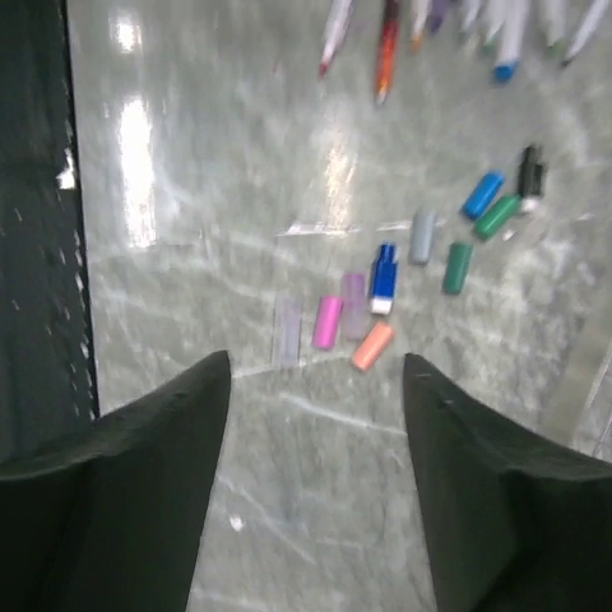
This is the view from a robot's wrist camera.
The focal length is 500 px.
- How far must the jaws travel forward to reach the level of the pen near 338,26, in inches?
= 9.2
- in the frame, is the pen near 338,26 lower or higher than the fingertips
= higher
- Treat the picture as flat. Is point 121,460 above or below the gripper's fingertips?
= below
